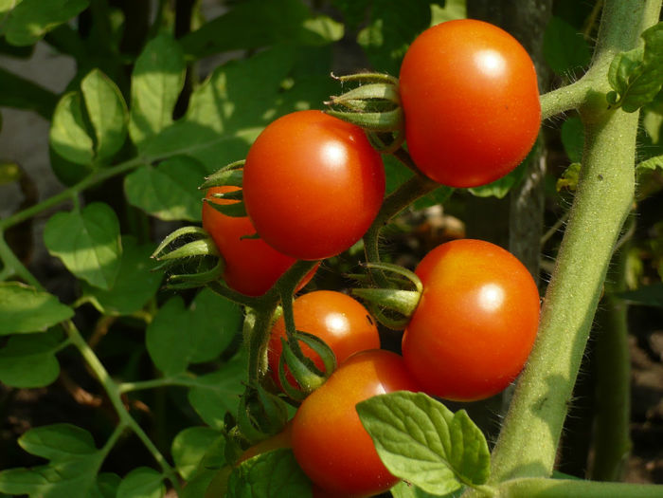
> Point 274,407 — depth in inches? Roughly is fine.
10 inches
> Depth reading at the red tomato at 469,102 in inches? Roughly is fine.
9 inches
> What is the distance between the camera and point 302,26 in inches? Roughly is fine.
17 inches
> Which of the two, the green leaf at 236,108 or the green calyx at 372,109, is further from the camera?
The green leaf
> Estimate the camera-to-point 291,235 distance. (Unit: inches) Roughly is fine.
9 inches
